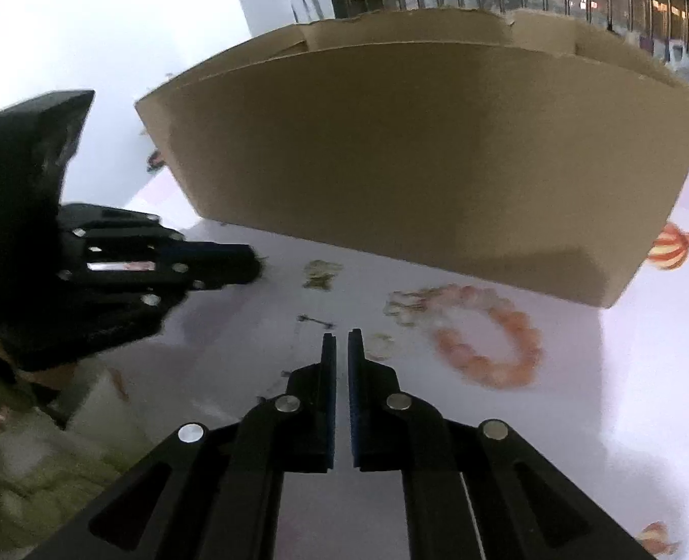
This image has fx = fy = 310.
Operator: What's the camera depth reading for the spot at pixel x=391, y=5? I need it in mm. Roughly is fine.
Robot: ~1623 mm
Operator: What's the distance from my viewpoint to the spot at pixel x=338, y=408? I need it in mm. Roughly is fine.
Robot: ~126 mm
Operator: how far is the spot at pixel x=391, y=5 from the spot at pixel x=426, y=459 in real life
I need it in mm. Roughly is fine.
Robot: ~2604 mm
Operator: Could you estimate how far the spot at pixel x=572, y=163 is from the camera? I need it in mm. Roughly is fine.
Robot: ~78 mm
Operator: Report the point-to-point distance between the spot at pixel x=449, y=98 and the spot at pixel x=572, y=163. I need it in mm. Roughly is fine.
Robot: ~47 mm
